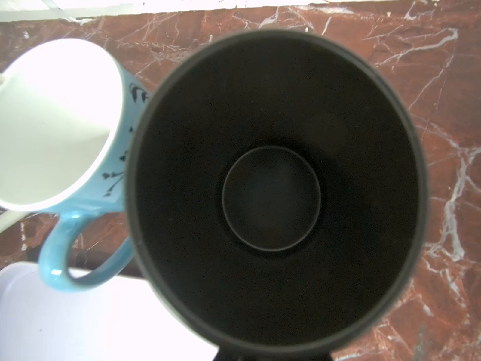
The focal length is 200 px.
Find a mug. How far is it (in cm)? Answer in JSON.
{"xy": [67, 103], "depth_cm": 12.2}
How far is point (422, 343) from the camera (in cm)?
14.6
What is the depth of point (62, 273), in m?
0.10
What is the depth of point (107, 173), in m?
0.09
